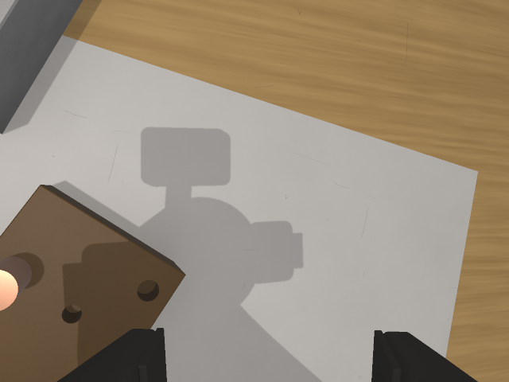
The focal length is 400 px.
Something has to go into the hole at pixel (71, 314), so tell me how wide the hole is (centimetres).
0.9
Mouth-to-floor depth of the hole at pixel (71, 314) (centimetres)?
1.8
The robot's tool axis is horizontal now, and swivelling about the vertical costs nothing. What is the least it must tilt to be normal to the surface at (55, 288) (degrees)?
90
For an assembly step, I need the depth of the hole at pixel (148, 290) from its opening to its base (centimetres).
1.7
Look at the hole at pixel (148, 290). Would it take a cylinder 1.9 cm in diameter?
No
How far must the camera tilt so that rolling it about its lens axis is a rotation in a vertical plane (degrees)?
70
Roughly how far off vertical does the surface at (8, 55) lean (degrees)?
0
